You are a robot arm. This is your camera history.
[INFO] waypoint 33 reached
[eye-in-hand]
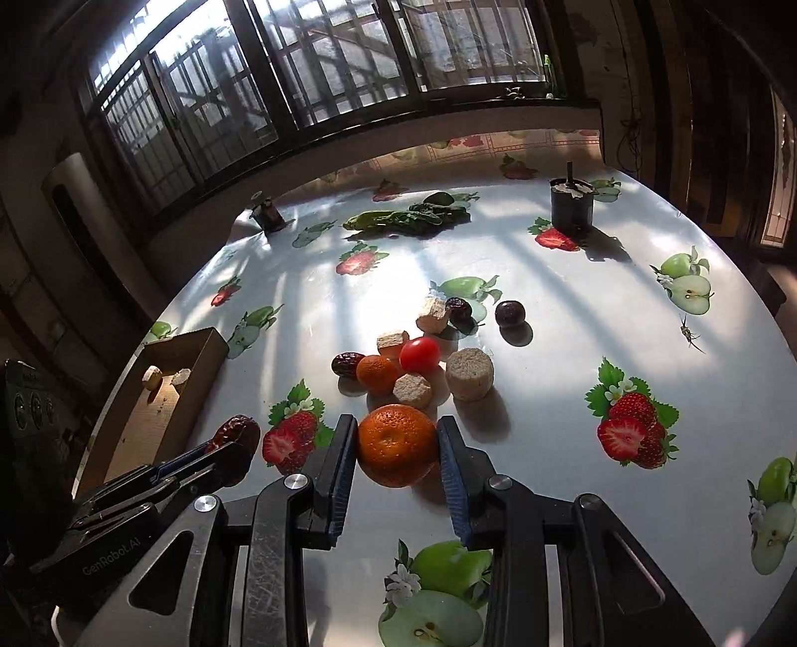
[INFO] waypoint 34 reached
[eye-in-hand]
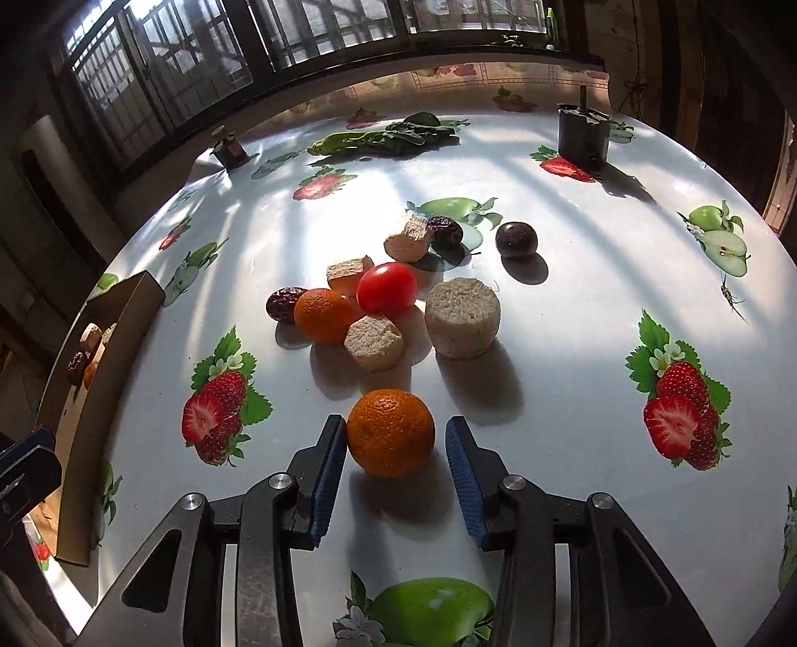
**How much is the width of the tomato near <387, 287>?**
approx. 32mm

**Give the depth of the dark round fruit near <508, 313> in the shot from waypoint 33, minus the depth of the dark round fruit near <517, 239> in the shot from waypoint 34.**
80mm

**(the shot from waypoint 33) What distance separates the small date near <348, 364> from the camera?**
approx. 253mm

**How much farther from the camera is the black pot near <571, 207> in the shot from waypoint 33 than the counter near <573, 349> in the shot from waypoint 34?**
162mm

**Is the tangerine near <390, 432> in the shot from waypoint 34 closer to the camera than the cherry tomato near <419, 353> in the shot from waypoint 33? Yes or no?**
yes

